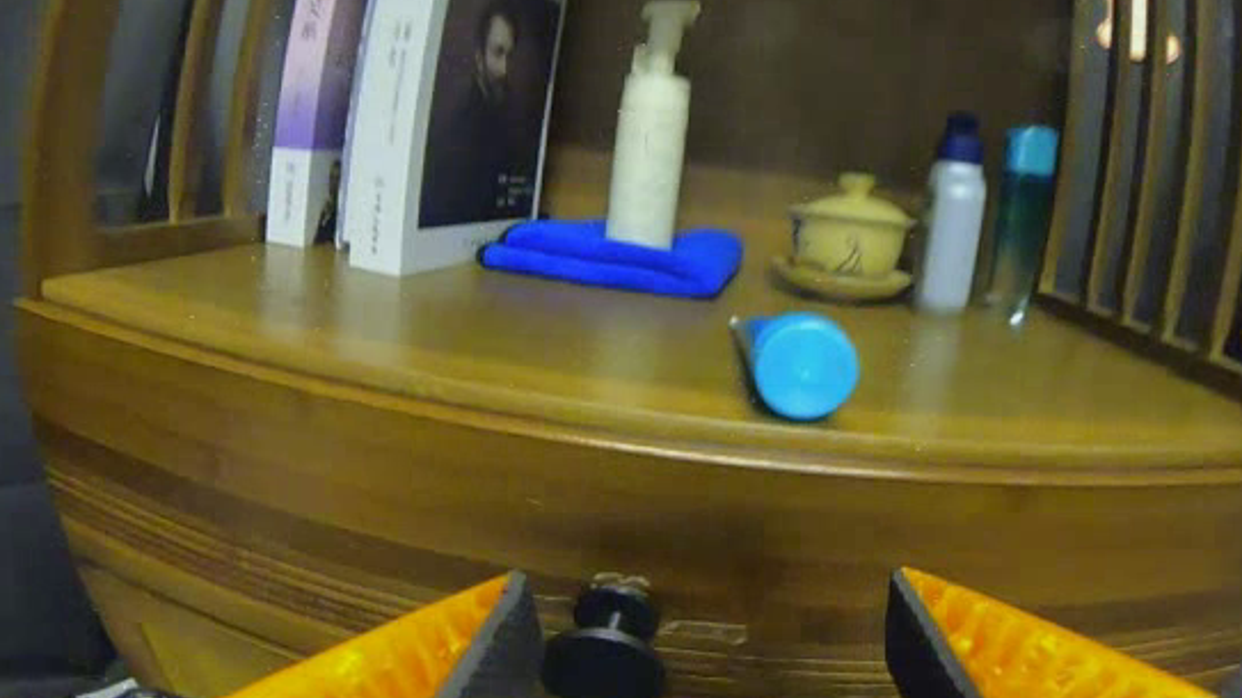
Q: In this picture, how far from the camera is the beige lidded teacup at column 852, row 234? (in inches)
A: 17.2 inches
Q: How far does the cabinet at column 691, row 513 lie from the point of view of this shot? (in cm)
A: 20.6 centimeters
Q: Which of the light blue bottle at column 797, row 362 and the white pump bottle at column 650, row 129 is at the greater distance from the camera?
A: the white pump bottle
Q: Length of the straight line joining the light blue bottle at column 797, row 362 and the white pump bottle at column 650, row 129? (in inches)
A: 10.9 inches
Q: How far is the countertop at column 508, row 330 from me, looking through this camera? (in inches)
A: 11.4 inches
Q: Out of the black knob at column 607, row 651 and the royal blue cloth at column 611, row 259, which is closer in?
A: the black knob
